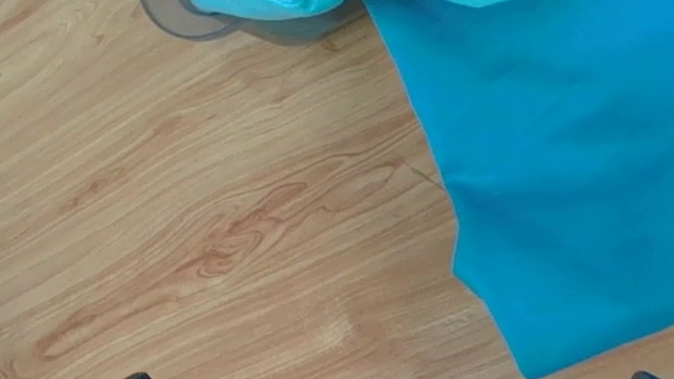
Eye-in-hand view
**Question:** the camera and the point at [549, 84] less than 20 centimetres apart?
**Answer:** No.

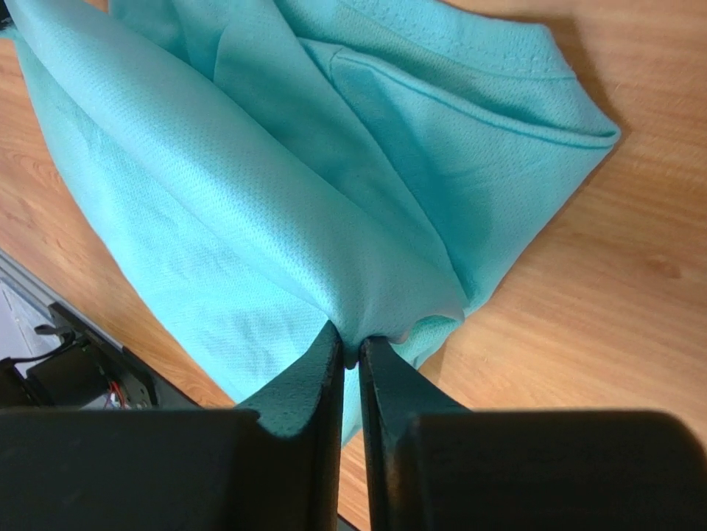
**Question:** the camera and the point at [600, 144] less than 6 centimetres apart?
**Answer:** No.

